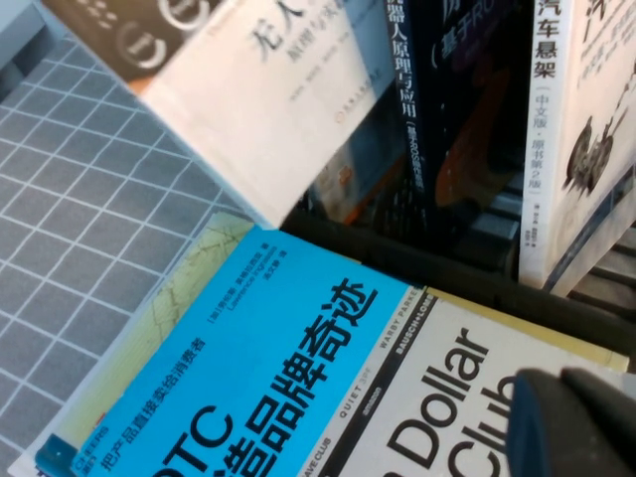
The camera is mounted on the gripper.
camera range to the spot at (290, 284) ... 35.3 cm
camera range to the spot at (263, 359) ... 33.0 cm
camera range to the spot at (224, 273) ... 36.5 cm
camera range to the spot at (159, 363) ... 34.2 cm
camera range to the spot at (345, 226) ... 37.7 cm
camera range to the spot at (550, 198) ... 29.8 cm
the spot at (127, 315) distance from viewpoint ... 46.7 cm
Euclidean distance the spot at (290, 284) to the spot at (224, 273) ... 4.3 cm
